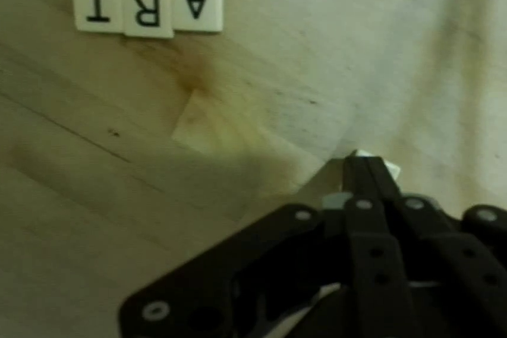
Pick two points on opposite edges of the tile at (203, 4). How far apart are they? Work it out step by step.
True span ≈ 1.9 cm
Opposite edges: (172, 4), (223, 4)
Apparent span = 223 − 172 = 51 px
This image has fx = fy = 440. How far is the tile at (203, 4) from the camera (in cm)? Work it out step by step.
Depth = focal length × true span ÷ apparent span = 440 × 1.9 ÷ 51 = 16.4 cm
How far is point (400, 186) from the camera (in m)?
0.178
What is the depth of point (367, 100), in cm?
17.1
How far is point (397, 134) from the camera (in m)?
0.173
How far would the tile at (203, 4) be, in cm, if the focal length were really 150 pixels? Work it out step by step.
Depth = focal length × true span ÷ apparent span = 150 × 1.9 ÷ 51 = 5.6 cm
